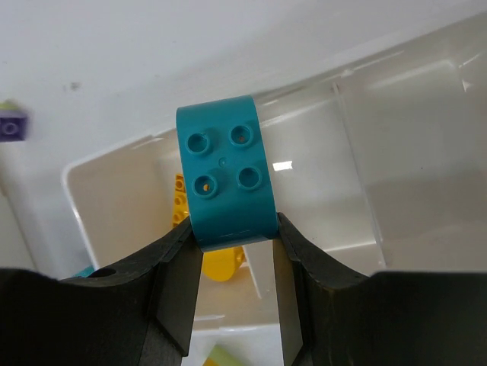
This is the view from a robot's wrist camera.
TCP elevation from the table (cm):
11.6
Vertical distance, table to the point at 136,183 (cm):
3.4
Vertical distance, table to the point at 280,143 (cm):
0.0
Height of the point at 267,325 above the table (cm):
9.3
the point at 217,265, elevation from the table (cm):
3.6
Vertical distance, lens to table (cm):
24.8
